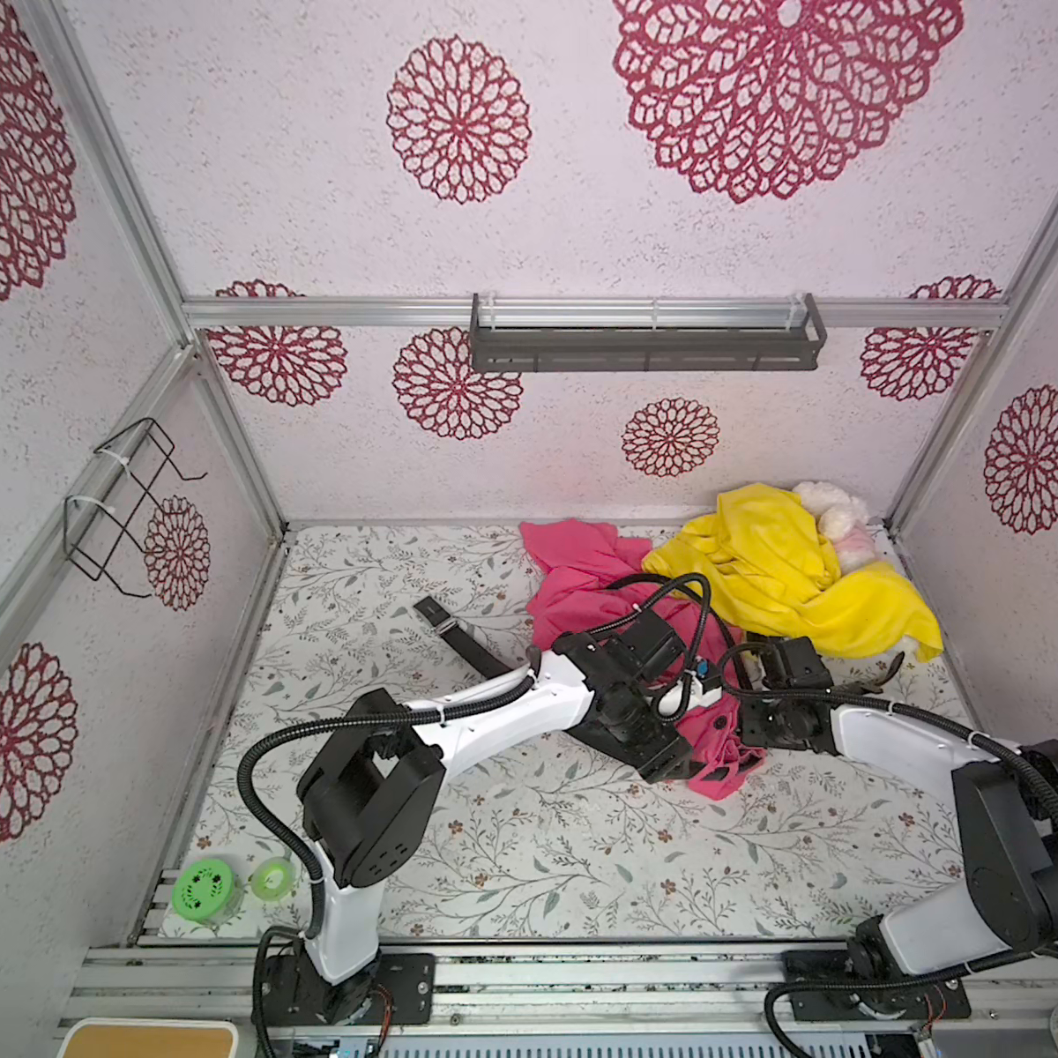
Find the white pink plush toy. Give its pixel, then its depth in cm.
(858, 540), 106.9 cm
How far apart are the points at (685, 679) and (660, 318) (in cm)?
52.9
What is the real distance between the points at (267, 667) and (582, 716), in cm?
63.8
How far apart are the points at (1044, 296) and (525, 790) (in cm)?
99.1
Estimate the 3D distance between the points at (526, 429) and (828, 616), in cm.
57.4
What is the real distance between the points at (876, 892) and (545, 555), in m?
0.685
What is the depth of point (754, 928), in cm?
80.0
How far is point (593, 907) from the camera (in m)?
0.814
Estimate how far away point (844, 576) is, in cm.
99.2
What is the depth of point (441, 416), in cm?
109.9
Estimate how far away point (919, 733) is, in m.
0.565
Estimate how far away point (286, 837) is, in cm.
51.3
